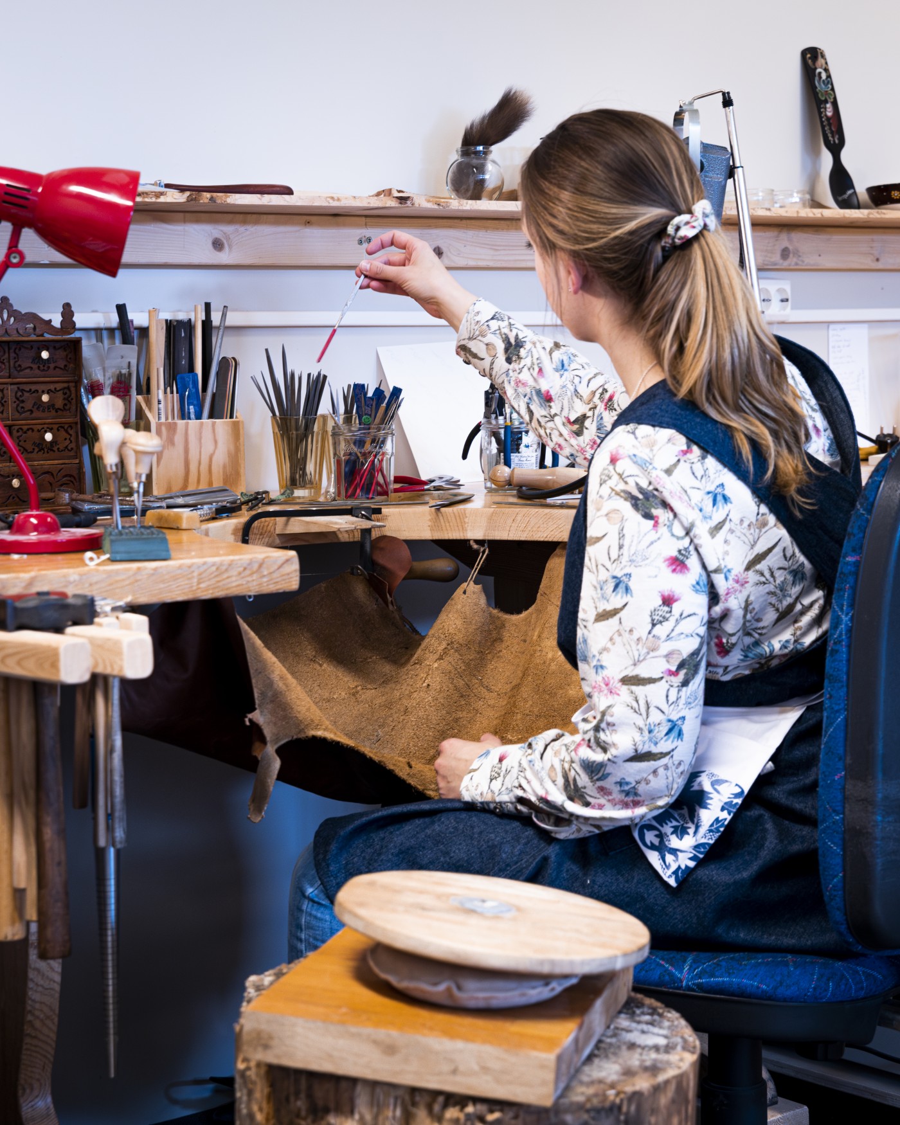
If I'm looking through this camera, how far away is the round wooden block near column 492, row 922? 1.68 m
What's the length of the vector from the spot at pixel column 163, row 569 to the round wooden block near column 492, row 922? 0.55 m
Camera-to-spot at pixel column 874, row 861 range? 1.82 m
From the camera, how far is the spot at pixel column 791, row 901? 1.95 m
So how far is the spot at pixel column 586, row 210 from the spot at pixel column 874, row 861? 0.80 m
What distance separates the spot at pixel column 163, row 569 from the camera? 1.94 m
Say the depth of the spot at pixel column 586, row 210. 2.06 m
